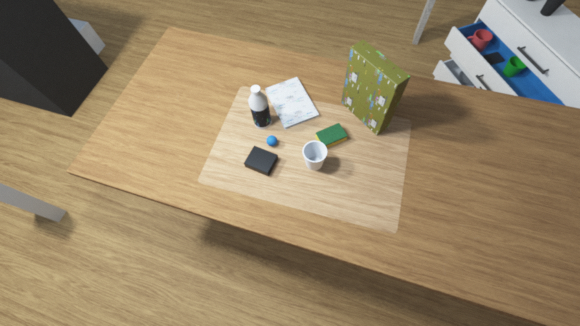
[INFO] Distance (the cup at pixel (x=314, y=154), the spot at pixel (x=501, y=152)): 64 centimeters
[INFO] estimated depth of the box at pixel (x=372, y=86): 93 centimeters
[INFO] deeper object, the spot at pixel (x=176, y=99) vs the spot at pixel (x=90, y=257): The spot at pixel (x=90, y=257)
[INFO] depth reading for the cup at pixel (x=314, y=154): 103 centimeters
[INFO] the spot at pixel (x=259, y=154) z-depth: 103 centimeters
